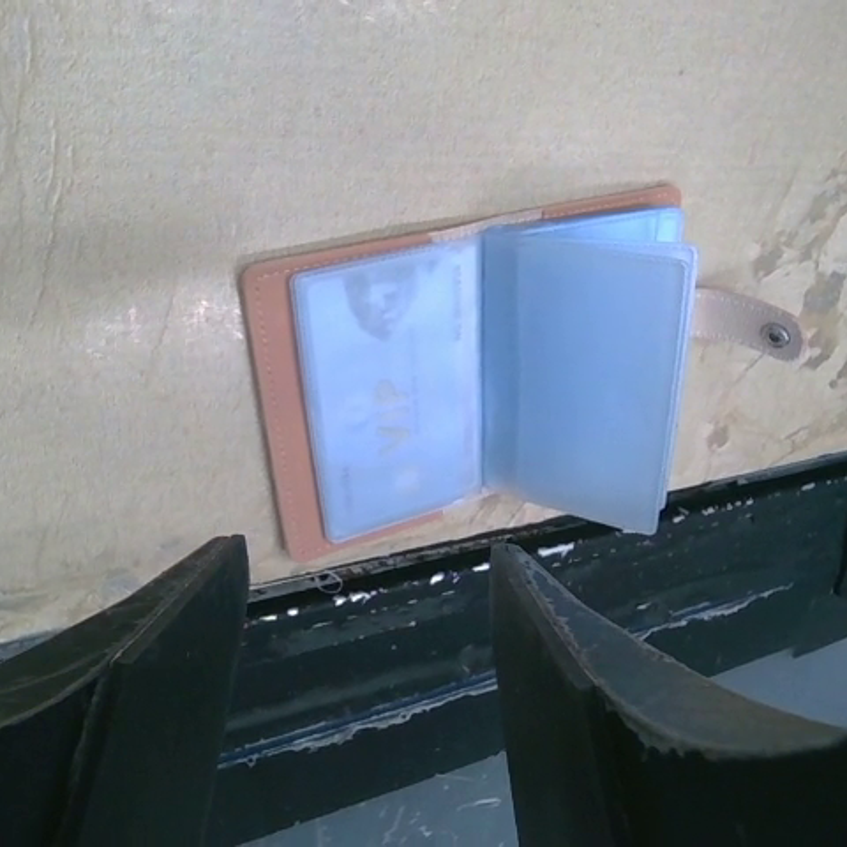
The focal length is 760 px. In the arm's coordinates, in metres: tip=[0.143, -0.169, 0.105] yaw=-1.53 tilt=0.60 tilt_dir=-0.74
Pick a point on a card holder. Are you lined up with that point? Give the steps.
Card holder: at (470, 348)
Going straight down, the gripper lands at: (236, 386)
Offset right in the image: about 0.075 m
Offset up in the image: about 0.005 m
Image right, in the arm's axes = (cos(yaw), sin(yaw)) = (cos(-1.53), sin(-1.53)) = (0.041, -0.999)
Image up, in the arm's axes = (-sin(yaw), cos(yaw)) = (0.999, 0.041)
Move = offset right * image right + offset up * image up = 0.075 * (0.041, -0.999) + 0.005 * (0.999, 0.041) = (0.008, -0.075) m
New position = tip + move = (0.143, -0.169) + (0.008, -0.075) = (0.151, -0.244) m
Length of the move = sqrt(0.008^2 + (-0.075)^2) = 0.075 m
Lined up (within 0.02 m)? 0.075 >= 0.02, so no
